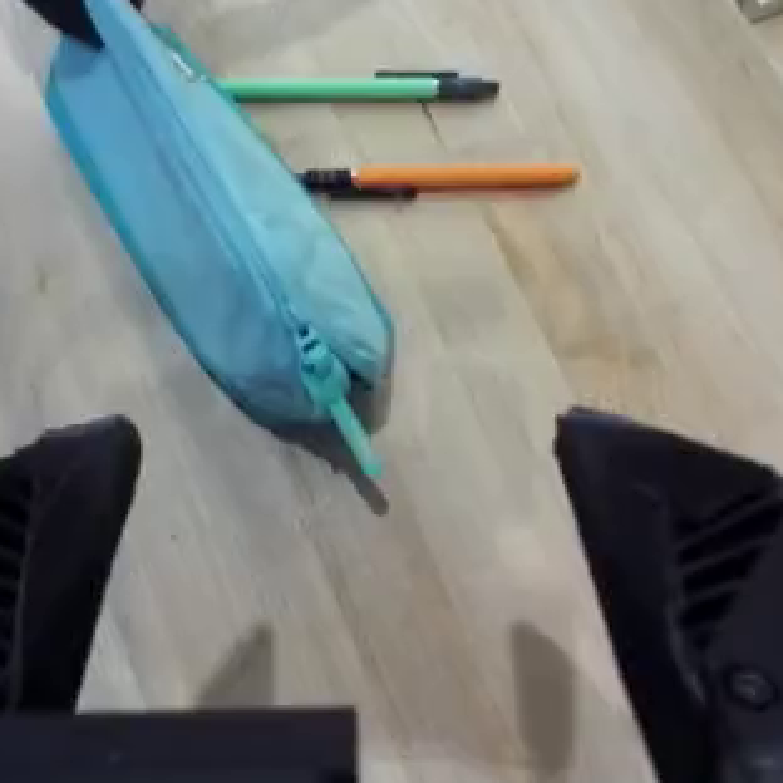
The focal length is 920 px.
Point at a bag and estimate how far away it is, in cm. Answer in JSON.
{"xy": [234, 244], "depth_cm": 34.9}
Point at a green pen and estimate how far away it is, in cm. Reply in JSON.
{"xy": [395, 84], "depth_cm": 47.1}
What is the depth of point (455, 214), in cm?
45.6
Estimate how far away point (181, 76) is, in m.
0.374
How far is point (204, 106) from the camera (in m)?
0.368
